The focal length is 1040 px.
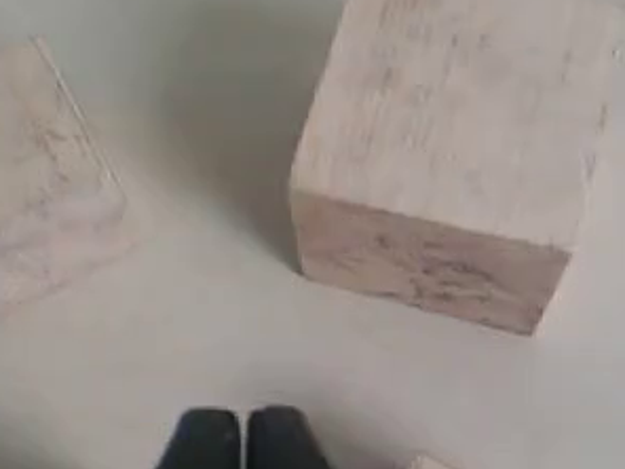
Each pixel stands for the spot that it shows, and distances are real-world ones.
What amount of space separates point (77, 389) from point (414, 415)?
0.362 ft

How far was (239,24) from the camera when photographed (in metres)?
0.393

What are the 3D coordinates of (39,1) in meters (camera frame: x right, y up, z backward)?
(-0.108, 0.093, -0.403)

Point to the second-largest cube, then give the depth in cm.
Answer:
(5, 174), 30.0 cm

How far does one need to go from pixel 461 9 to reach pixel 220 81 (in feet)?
0.386

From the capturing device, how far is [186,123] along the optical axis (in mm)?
378

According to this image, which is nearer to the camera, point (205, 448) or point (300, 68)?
point (205, 448)

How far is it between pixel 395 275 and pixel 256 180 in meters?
0.072

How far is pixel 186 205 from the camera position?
0.366 metres

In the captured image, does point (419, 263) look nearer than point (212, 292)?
Yes

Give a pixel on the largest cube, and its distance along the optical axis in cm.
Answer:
(461, 140), 28.0 cm

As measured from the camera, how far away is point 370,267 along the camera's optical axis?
0.321 meters

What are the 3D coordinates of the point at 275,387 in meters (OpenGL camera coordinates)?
(-0.012, -0.050, -0.339)

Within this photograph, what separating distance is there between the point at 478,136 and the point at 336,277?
0.270ft

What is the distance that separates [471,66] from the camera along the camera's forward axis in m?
0.288

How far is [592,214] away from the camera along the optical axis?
0.355m

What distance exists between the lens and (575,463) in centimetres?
32.5

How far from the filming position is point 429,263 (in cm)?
30.1

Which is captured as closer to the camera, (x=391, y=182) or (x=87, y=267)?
(x=391, y=182)
